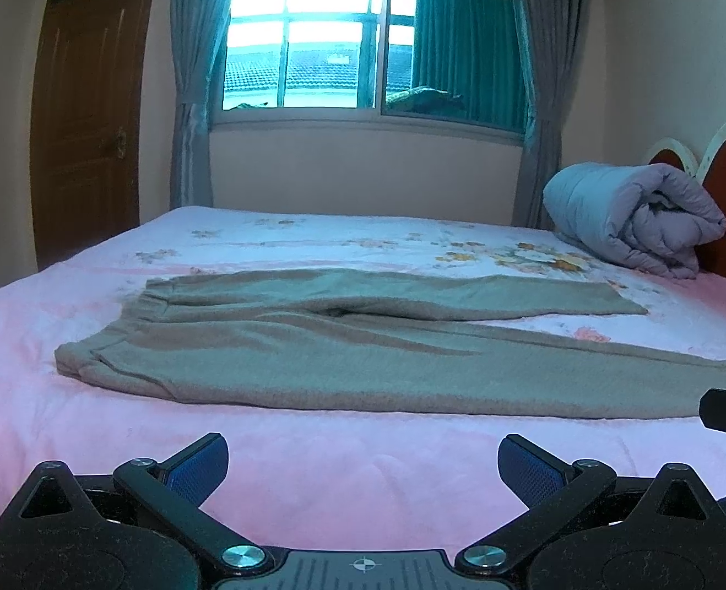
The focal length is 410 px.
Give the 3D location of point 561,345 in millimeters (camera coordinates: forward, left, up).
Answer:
(486, -255, -60)

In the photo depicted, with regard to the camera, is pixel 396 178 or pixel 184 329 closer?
pixel 184 329

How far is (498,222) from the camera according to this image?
2002 mm

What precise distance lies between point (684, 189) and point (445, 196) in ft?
3.85

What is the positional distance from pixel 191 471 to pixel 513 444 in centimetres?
9.8

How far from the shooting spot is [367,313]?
0.52 metres

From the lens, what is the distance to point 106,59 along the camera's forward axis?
1.59 metres

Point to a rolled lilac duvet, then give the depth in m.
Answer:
(640, 217), 0.990 m

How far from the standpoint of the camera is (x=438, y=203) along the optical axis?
1.96m

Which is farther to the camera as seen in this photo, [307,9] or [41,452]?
[307,9]

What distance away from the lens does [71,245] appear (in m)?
1.88

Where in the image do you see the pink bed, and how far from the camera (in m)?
[310, 470], 0.259 m

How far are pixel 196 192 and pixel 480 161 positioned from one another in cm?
136.2

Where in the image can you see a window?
[365, 41]

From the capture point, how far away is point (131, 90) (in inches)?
65.80

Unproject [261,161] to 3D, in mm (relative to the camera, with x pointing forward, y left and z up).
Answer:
(1859, 479, 645)

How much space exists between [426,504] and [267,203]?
1837 millimetres

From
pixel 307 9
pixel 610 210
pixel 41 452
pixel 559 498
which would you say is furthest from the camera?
pixel 307 9

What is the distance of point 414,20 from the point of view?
5.864ft

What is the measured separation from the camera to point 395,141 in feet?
6.16

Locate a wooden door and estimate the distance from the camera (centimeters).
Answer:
(84, 123), 169.4 centimeters
